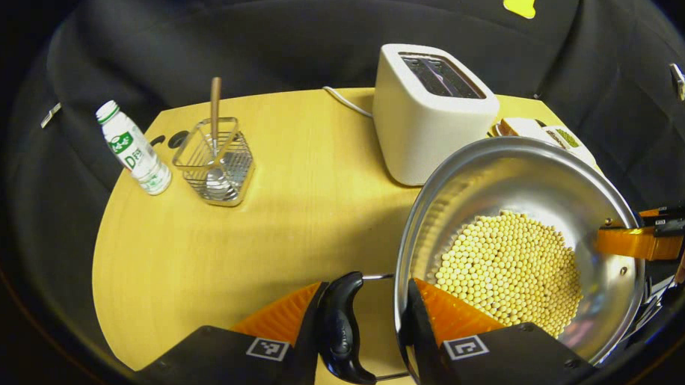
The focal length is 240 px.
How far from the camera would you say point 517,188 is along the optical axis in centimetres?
20.4

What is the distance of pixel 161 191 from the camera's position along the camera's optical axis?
13.48 inches

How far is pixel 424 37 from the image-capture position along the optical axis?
1.569 feet

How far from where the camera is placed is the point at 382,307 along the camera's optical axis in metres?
0.246

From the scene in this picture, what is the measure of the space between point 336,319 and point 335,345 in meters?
0.017

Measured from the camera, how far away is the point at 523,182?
0.652 feet

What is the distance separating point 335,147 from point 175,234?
0.316m

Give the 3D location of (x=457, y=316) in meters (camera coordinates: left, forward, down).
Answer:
(-0.052, 0.090, 0.069)

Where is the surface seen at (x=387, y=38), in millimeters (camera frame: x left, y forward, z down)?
(-106, 482, -442)

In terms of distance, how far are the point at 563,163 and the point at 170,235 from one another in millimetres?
527

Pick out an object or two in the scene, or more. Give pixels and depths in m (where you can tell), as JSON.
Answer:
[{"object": "wooden table", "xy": [290, 215], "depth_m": 0.329}, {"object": "steel pot", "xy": [523, 189], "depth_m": 0.204}, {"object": "wire utensil basket", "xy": [216, 163]}, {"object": "milk bottle", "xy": [133, 147]}]

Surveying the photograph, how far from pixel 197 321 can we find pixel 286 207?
9.10 inches

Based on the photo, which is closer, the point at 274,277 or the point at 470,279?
the point at 470,279

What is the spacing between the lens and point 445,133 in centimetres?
25.3

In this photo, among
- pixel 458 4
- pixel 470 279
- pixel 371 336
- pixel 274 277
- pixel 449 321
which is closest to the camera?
pixel 449 321

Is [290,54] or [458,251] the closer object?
[458,251]

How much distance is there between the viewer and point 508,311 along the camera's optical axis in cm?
15.5

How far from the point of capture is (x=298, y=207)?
1.107 ft
